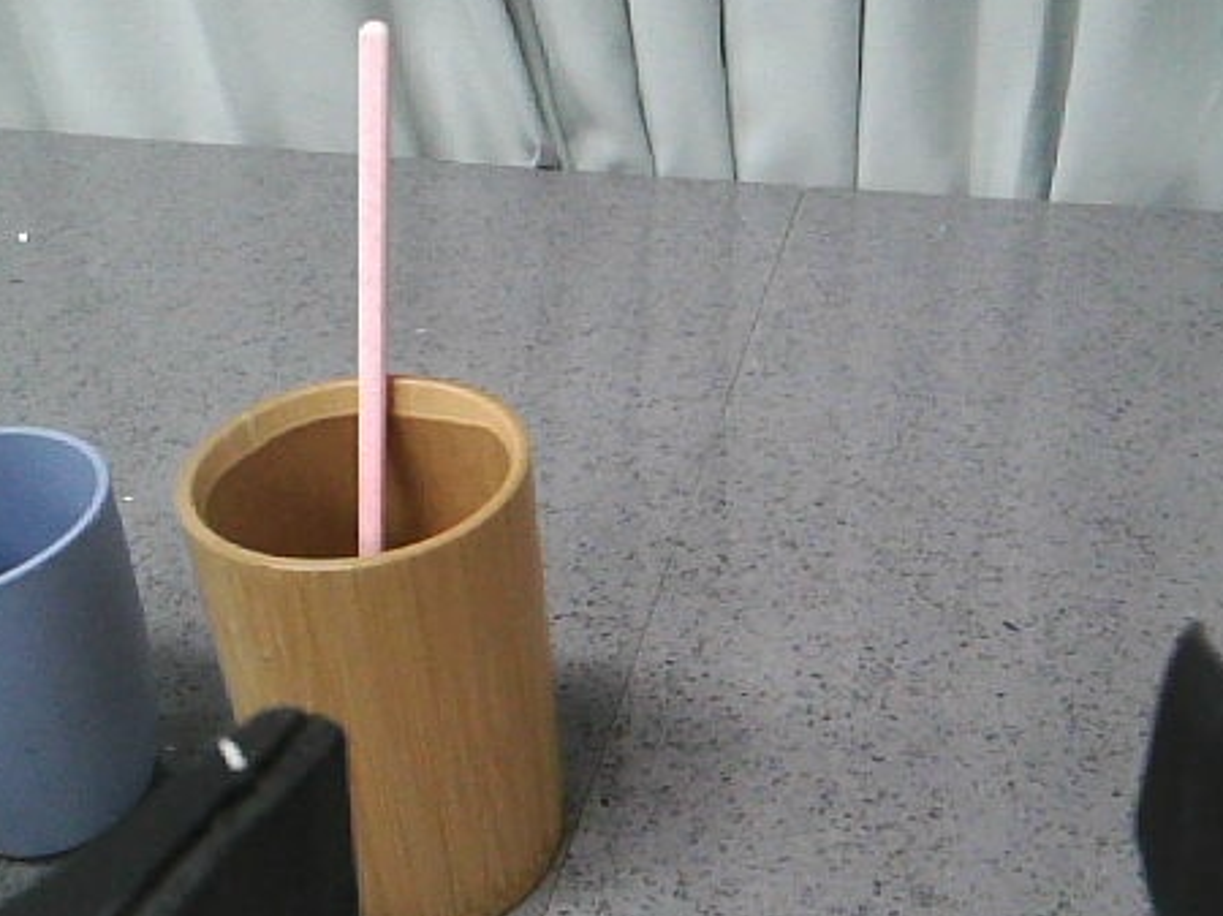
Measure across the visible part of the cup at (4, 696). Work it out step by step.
Actual size ≈ 12.1 cm
Edges: (4, 428), (4, 857)
Size in pixels = 857 - 428 = 429 px
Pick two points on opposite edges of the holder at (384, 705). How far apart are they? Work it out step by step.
Actual size ≈ 7.6 cm
Edges: (227, 680), (546, 645)
Size in pixels = √((546 - 227)² + (680 - 645)²) = 321 px
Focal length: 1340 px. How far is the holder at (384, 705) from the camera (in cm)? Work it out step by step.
Distance from the camera = focal length × actual size / size in pixels = 1340 × 7.6 / 321 = 31.7 cm
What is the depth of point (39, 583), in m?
0.333
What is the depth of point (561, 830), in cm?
38.6
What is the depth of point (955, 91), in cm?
74.0
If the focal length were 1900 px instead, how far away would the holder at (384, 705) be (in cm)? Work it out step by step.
Distance from the camera = focal length × actual size / size in pixels = 1900 × 7.6 / 321 = 45.0 cm
